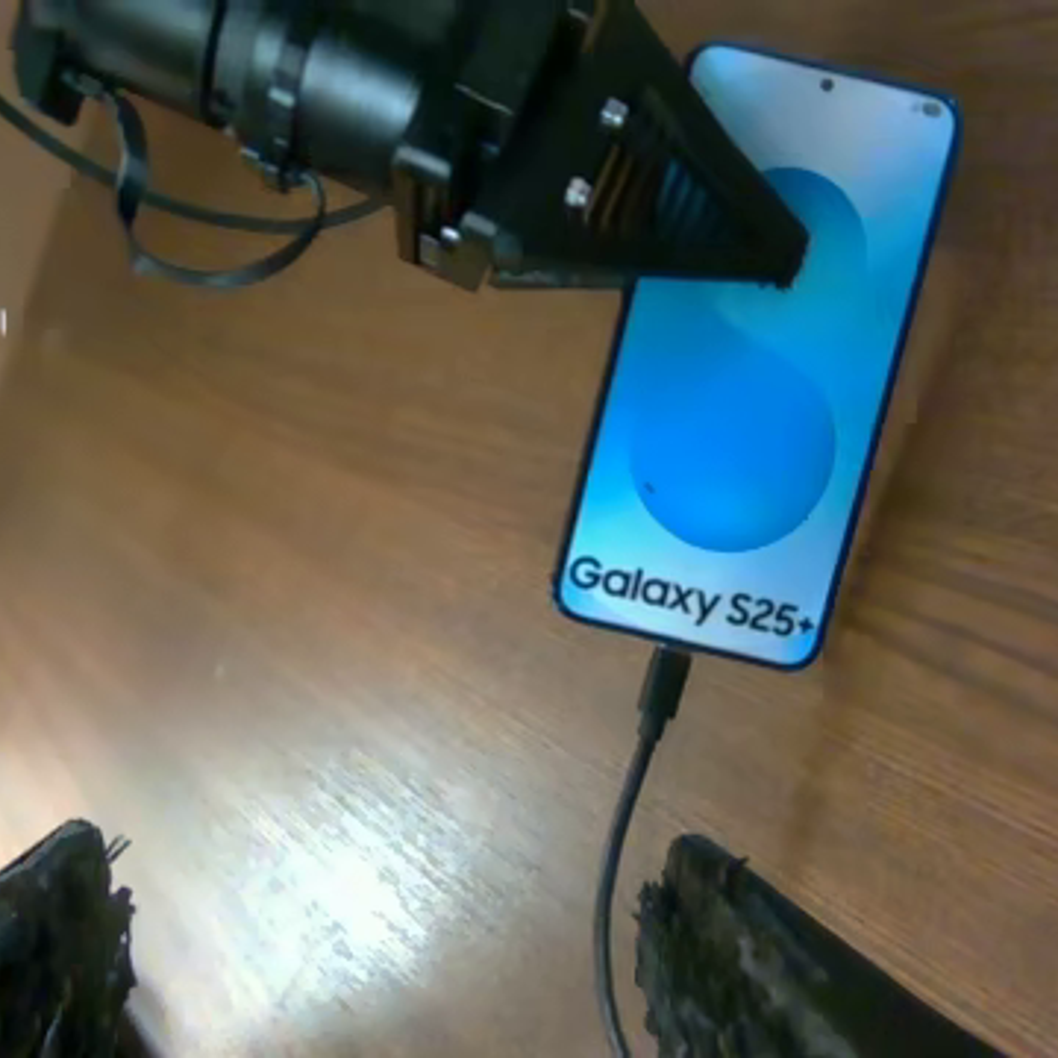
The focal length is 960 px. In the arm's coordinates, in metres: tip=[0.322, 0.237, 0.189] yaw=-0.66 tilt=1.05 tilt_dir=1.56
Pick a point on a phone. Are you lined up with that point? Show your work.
Phone: pixel (747, 383)
Going straight down, the gripper lands at: (998, 866)
Offset right in the image ≈ -0.027 m
Offset up in the image ≈ 0.121 m
Image right, in the arm's axes = (cos(yaw), sin(yaw)) = (cos(-0.66), sin(-0.66)) = (0.790, -0.613)
Image up, in the arm's axes = (-sin(yaw), cos(yaw)) = (0.613, 0.790)
Move = offset right * image right + offset up * image up = -0.027 * (0.790, -0.613) + 0.121 * (0.613, 0.790) = (0.053, 0.112) m
Target = tip + move = (0.322, 0.237) + (0.053, 0.112) = (0.375, 0.349) m
Distance to move = sqrt(0.053^2 + 0.112^2) = 0.124 m
Lined up (within 0.02 m)? 0.124 >= 0.02, so no
